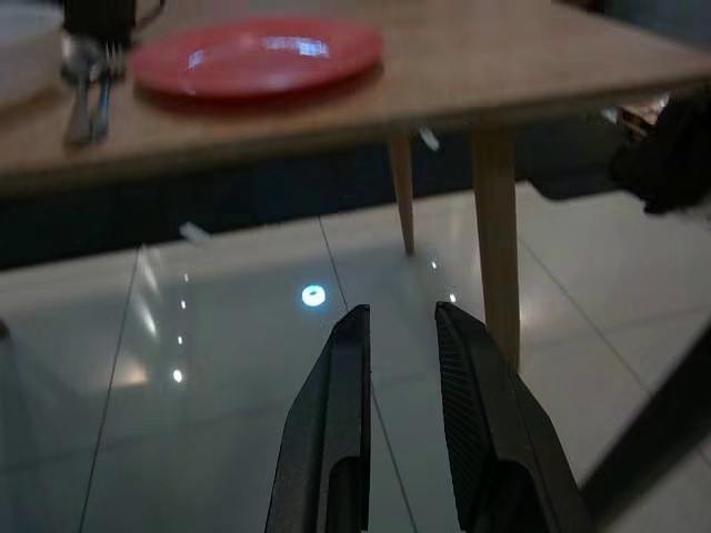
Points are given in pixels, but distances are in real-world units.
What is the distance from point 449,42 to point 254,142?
24.9 cm

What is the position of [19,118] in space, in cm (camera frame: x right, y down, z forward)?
(-24.9, -11.0, 33.6)

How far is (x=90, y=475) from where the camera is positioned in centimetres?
87.1

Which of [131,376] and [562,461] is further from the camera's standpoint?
[131,376]

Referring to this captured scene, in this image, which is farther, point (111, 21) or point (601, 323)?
point (601, 323)

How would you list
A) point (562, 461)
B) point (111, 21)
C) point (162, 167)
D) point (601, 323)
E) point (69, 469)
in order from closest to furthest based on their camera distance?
point (562, 461) < point (162, 167) < point (111, 21) < point (69, 469) < point (601, 323)

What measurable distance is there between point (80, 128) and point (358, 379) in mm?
320

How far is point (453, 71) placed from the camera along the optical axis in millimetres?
371

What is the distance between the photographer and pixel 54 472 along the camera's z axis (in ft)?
2.89

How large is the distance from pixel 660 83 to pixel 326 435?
413 millimetres

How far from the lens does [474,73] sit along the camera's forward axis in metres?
0.37

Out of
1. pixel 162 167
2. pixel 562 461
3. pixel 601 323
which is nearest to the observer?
pixel 562 461

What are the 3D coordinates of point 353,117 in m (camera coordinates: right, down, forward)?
(-0.002, -0.102, 0.311)

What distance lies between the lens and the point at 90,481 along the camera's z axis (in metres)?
0.86

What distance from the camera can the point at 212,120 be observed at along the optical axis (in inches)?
12.48

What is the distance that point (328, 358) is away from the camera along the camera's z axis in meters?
0.08

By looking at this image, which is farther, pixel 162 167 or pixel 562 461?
pixel 162 167

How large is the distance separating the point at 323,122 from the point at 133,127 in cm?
13.4

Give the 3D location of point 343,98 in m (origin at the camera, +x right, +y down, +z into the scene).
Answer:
(-0.009, -0.125, 0.337)

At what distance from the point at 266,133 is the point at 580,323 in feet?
3.44

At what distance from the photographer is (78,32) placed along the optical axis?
433 millimetres

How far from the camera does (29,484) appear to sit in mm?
865

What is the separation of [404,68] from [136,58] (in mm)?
230
